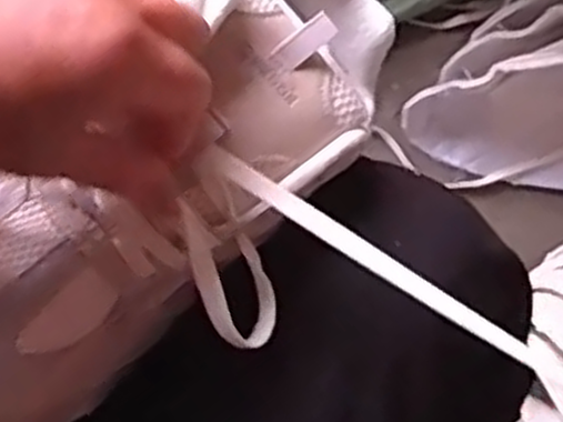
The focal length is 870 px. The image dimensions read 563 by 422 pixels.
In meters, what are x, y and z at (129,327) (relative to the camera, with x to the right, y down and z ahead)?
(-0.064, 0.049, 0.360)

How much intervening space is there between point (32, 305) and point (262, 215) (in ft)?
0.31

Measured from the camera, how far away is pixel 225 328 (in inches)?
13.05

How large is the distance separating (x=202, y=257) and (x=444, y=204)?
0.12 m

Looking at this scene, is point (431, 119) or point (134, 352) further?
point (431, 119)

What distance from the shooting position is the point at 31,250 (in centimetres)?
32.1

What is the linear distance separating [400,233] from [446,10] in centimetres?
51.8

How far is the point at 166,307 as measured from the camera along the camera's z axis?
37.0 cm

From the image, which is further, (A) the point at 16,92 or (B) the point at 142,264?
(B) the point at 142,264

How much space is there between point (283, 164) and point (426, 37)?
1.708 ft

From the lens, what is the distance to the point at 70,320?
0.33 m

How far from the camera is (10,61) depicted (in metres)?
0.25

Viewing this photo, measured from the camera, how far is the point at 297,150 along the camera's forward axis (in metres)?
0.34

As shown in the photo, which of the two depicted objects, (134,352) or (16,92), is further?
(134,352)

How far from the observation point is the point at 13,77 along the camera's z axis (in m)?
0.25

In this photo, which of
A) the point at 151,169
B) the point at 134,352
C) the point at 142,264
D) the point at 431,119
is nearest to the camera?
the point at 151,169

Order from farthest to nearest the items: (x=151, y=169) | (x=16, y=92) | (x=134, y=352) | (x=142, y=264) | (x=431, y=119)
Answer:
(x=431, y=119) → (x=134, y=352) → (x=142, y=264) → (x=151, y=169) → (x=16, y=92)

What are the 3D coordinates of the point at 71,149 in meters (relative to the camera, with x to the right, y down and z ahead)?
(-0.069, -0.020, 0.278)

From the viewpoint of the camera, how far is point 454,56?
0.77 metres

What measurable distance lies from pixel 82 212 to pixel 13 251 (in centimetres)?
3.0

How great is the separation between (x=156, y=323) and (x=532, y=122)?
523 mm

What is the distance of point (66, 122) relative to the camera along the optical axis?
26.8 centimetres

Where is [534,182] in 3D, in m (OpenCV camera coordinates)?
(0.225, -0.026, 0.821)
